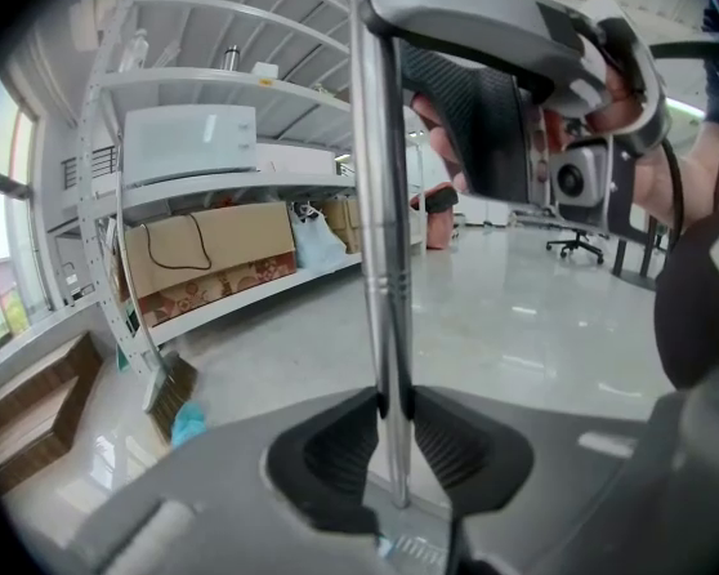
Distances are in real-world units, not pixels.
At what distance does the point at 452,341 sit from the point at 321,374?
388 mm

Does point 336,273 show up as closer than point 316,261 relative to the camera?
No

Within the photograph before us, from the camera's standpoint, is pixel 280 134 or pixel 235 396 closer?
pixel 235 396

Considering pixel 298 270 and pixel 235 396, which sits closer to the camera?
pixel 235 396

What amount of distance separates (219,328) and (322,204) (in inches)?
32.03

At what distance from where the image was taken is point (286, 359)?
1.872 feet

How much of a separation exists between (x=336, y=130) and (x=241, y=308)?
1.245 meters

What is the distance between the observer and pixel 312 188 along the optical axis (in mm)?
915

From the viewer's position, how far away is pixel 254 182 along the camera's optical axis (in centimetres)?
62.8

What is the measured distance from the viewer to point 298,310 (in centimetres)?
90.8

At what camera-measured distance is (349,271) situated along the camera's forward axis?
1.437 meters

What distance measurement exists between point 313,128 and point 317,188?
1.661ft

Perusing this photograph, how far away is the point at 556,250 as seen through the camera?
1.462 metres

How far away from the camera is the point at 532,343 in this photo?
1.386 feet

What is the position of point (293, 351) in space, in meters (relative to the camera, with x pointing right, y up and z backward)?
(-0.217, -0.203, -0.604)

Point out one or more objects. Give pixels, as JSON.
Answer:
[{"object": "pole", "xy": [379, 223]}]

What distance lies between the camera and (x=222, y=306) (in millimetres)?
618

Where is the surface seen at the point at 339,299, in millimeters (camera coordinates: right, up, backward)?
(-98, -60, -954)
